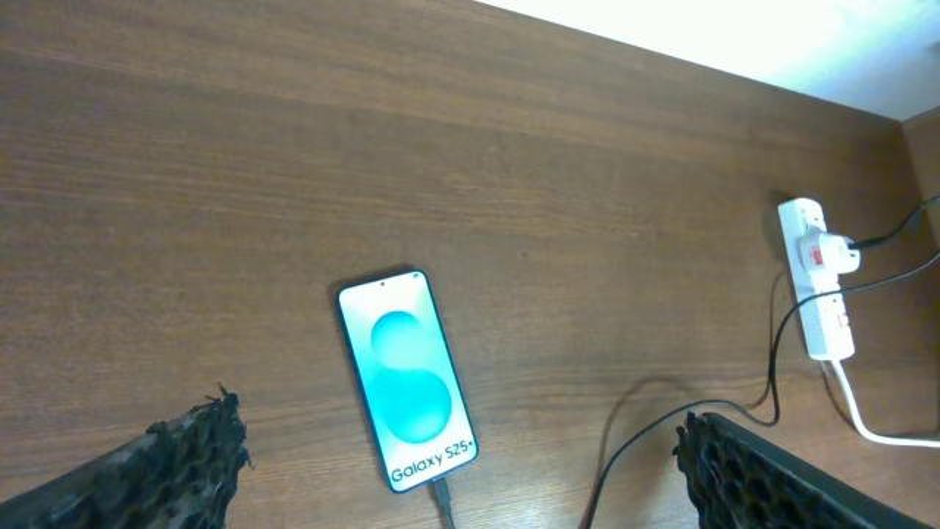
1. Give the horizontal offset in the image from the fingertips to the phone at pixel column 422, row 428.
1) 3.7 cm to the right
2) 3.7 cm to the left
2
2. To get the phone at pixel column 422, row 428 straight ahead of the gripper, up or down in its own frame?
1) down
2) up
1
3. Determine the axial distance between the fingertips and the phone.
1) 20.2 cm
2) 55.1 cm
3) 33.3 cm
1
